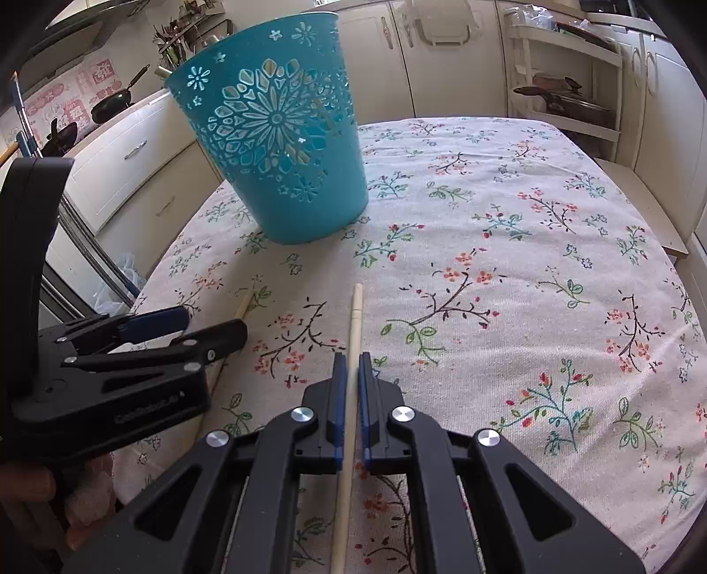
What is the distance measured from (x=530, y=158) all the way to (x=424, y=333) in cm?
23.3

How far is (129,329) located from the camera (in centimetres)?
12.9

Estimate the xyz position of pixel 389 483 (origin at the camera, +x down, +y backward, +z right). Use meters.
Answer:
(0.076, -0.091, 0.015)

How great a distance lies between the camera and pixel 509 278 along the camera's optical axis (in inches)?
5.44

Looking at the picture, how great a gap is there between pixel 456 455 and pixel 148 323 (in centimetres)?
18.7

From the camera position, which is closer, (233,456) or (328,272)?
(233,456)

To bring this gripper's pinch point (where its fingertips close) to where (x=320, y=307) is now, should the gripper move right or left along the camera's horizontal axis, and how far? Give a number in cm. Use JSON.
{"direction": "left", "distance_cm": 2.1}

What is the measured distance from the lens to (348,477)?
92 mm

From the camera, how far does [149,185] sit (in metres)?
0.909

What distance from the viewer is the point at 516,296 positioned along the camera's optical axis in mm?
130

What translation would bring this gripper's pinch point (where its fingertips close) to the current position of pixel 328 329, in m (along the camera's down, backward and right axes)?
(-0.018, -0.021, -0.015)

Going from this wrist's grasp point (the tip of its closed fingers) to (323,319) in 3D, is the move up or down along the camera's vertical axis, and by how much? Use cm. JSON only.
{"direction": "up", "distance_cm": 2.3}

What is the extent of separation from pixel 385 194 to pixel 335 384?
176 millimetres

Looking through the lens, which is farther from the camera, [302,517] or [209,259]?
[209,259]

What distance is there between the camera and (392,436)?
0.074 metres

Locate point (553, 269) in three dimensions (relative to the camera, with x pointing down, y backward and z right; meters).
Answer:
(-0.016, -0.133, 0.122)

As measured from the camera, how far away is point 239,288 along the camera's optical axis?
0.193 m

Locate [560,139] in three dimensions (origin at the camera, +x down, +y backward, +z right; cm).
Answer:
(-20.1, -22.7, 26.4)

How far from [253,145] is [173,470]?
0.161 meters

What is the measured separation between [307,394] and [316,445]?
0.025 metres

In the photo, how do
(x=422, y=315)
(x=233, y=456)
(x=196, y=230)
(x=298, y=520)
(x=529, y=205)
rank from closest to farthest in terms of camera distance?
1. (x=233, y=456)
2. (x=298, y=520)
3. (x=422, y=315)
4. (x=529, y=205)
5. (x=196, y=230)

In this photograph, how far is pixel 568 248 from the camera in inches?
5.44

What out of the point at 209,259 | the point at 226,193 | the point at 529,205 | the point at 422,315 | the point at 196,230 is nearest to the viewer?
the point at 422,315

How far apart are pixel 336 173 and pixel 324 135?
0.097 feet

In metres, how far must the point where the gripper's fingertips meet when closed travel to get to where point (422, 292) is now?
0.057

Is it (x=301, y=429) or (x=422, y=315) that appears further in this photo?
(x=422, y=315)

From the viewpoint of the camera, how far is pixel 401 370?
4.86 inches
